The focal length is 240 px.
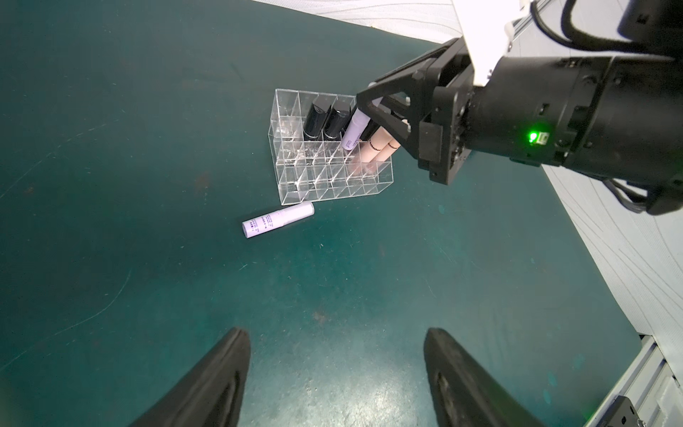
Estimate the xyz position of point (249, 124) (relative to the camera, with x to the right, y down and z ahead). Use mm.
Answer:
(-111, -97, 303)

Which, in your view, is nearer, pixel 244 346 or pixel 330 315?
pixel 244 346

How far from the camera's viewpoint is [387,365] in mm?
269

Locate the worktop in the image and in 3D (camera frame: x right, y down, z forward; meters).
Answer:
(148, 148), at (-0.197, -0.057, 0.248)

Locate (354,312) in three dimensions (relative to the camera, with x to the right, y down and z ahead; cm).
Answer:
(1.9, 11.4, 27.5)

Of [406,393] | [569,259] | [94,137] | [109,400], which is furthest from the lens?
[569,259]

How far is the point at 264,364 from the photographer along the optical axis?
22.5 cm

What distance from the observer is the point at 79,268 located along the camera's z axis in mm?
198

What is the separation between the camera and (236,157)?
0.925 ft

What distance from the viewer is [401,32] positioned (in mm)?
534

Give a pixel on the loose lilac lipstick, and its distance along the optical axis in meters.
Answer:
(278, 221), 0.264 meters

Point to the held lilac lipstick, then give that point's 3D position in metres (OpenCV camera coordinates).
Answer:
(354, 131), at (0.016, -0.068, 0.232)

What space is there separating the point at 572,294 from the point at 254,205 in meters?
0.579

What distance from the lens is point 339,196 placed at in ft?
1.040

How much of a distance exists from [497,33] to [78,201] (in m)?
0.336

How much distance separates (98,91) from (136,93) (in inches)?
1.25

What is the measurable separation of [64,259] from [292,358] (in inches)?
8.22

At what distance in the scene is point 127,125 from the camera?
248mm

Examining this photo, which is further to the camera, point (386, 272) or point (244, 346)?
point (386, 272)

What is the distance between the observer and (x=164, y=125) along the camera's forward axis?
262mm
